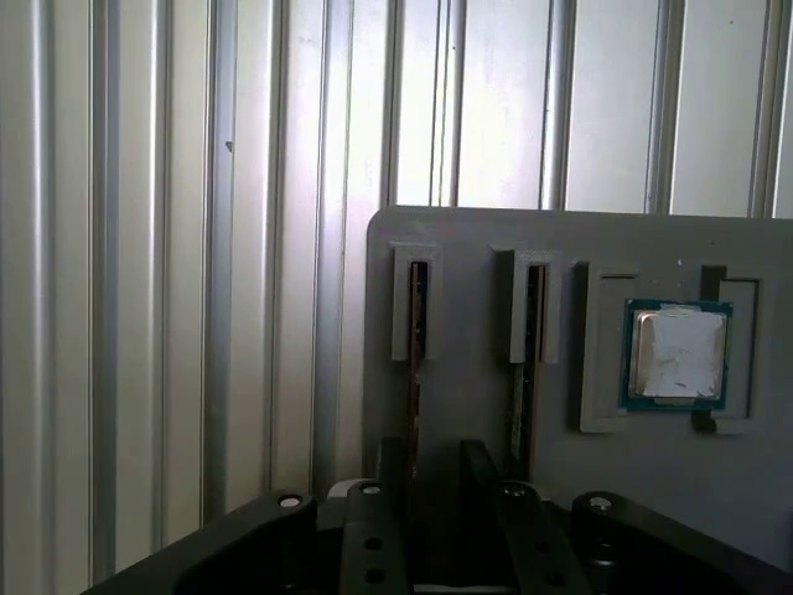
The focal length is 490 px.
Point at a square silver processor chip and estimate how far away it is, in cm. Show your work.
Pixel: (678, 340)
Edges: (631, 349), (724, 355)
Size in pixels = sqrt((724 - 631)**2 + (355 - 349)**2) = 93 px
Actual size ~ 3.2 cm
Distance = focal length * actual size / size in pixels = 490 * 3.2 / 93 = 16.9 cm
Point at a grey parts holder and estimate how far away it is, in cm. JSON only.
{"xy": [725, 486], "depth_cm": 17.4}
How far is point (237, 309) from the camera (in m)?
0.174
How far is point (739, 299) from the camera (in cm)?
16.2
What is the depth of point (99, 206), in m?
0.170
